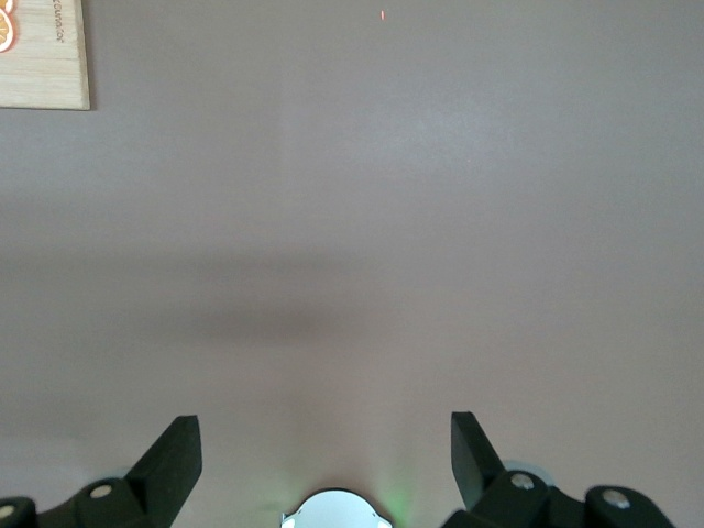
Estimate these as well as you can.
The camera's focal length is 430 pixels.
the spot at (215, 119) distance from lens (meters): 0.608
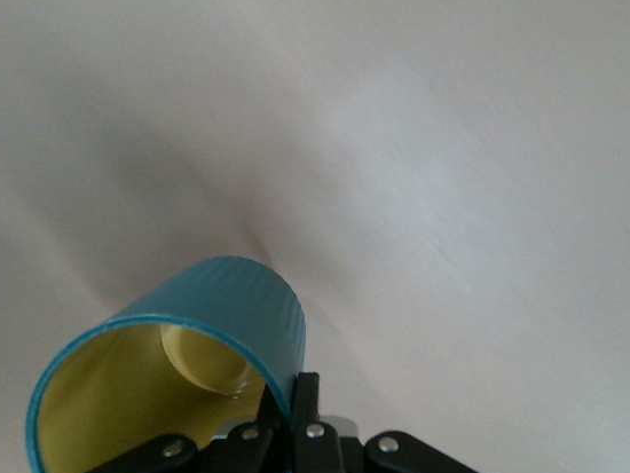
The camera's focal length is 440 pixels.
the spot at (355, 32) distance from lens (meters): 0.237
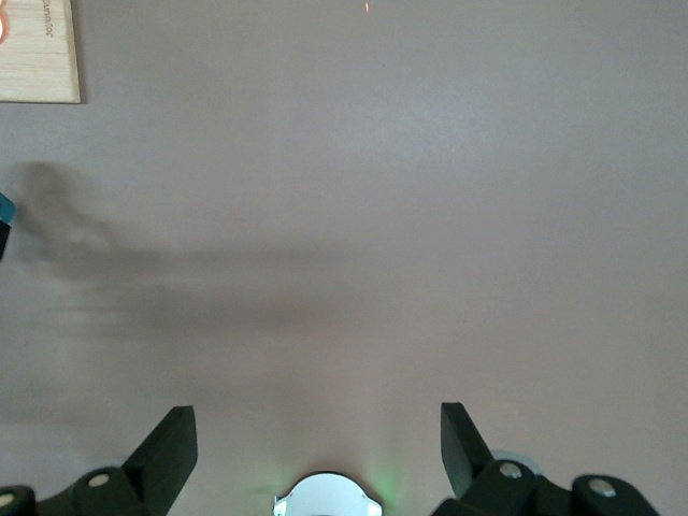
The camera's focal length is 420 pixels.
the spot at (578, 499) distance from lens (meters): 0.094
